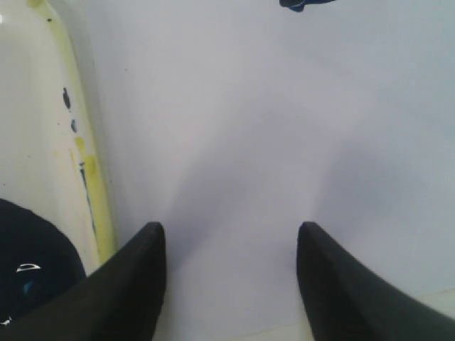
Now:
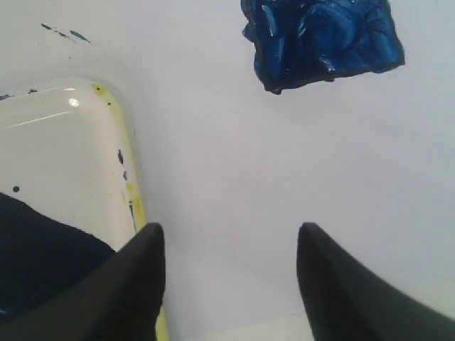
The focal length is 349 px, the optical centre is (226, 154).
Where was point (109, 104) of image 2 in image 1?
[48, 20]
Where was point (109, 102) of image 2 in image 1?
[49, 18]
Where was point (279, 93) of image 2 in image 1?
[300, 9]
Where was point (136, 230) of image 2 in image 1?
[91, 206]
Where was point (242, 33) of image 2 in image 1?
out of view
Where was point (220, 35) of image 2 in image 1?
out of view
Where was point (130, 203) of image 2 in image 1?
[81, 166]
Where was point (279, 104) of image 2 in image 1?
[299, 26]
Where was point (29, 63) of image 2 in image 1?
out of view
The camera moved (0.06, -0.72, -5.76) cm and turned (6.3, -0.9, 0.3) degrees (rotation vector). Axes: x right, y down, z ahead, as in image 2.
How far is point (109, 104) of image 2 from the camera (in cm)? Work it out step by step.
Same point in image 1: (48, 20)
Lens distortion: small
Without the rotation = (48, 20) rotated by (-6.3, 0.9, -0.3) degrees = (60, 64)
Disparity in x = 60 − 109 = -49 px
Pixels from centre = 60 − 226 = -166 px
Depth = (focal length × move right − pixels from centre × move ahead) / disparity = (349 × 0.06 − (-166) × (-5.76)) / (-49) = (20.94 − 956.16) / (-49) = -935.22 / (-49) = 19.1 cm
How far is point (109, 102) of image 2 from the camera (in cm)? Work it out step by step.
Same point in image 1: (49, 18)
Lens distortion: small
Without the rotation = (49, 18) rotated by (-6.3, 0.9, -0.3) degrees = (61, 62)
Disparity in x = 61 − 109 = -48 px
Pixels from centre = 61 − 226 = -165 px
Depth = (focal length × move right − pixels from centre × move ahead) / disparity = (349 × 0.06 − (-165) × (-5.76)) / (-48) = (20.94 − 950.4) / (-48) = -929.46 / (-48) = 19.4 cm
